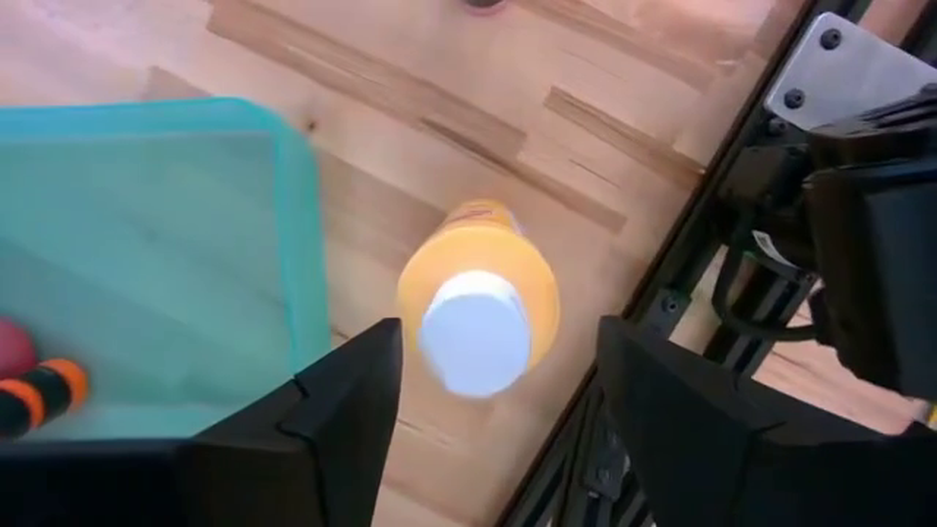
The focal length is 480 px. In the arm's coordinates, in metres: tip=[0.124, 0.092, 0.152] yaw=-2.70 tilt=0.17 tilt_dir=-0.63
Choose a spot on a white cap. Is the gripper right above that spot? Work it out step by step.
White cap: at (473, 330)
Spot straight below the gripper: (511, 334)
Gap right in the image ~ -0.009 m
Gap up in the image ~ 0.001 m
Image right, in the arm's axes = (cos(yaw), sin(yaw)) = (cos(-2.70), sin(-2.70)) = (-0.904, -0.427)
Image up, in the arm's axes = (-sin(yaw), cos(yaw)) = (0.427, -0.904)
Move = gap right * image right + gap up * image up = -0.009 * (-0.904, -0.427) + 0.001 * (0.427, -0.904) = (0.009, 0.003) m
New position = tip + move = (0.124, 0.092) + (0.009, 0.003) = (0.133, 0.095) m
Distance to move = sqrt(0.009**2 + 0.003**2) = 0.009 m
Lined up (within 0.02 m)? 0.009 < 0.02, so yes
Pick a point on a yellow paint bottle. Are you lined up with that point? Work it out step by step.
Yellow paint bottle: at (476, 286)
Spot straight below the gripper: (511, 334)
Gap right in the image ~ -0.008 m
Gap up in the image ~ 0.011 m
Image right, in the arm's axes = (cos(yaw), sin(yaw)) = (cos(-2.70), sin(-2.70)) = (-0.904, -0.427)
Image up, in the arm's axes = (-sin(yaw), cos(yaw)) = (0.427, -0.904)
Move = gap right * image right + gap up * image up = -0.008 * (-0.904, -0.427) + 0.011 * (0.427, -0.904) = (0.012, -0.007) m
New position = tip + move = (0.124, 0.092) + (0.012, -0.007) = (0.136, 0.085) m
Distance to move = sqrt(0.012**2 + (-0.007)**2) = 0.014 m
Lined up (within 0.02 m)? 0.014 < 0.02, so yes
